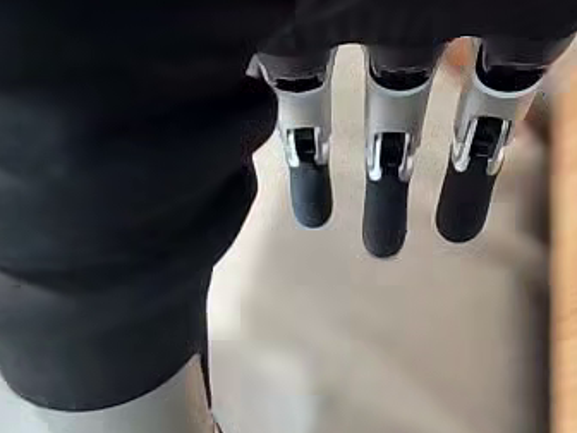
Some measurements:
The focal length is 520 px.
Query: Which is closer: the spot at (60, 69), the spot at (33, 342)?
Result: The spot at (60, 69).
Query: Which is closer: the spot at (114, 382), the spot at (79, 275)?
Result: The spot at (79, 275).
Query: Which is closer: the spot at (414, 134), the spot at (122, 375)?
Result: The spot at (122, 375).
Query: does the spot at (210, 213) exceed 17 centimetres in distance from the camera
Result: No.
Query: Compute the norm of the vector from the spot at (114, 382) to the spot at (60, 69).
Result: 6.4 centimetres.
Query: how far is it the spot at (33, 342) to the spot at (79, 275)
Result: 1.9 centimetres.
